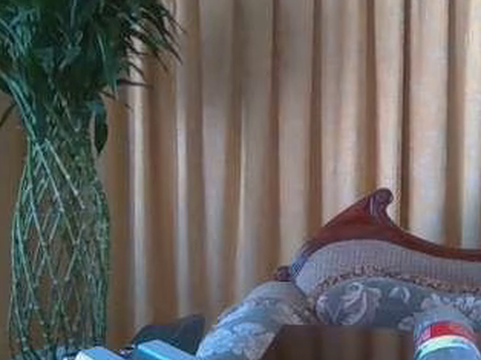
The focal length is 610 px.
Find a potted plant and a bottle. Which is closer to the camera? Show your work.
Potted plant: at (62, 20), depth: about 178.2 cm
Bottle: at (446, 353), depth: about 54.2 cm
Comparison: 54.2 < 178.2
Closer to the camera: bottle
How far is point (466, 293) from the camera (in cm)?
169.3
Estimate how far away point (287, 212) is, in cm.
254.0
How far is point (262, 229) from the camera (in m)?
2.564
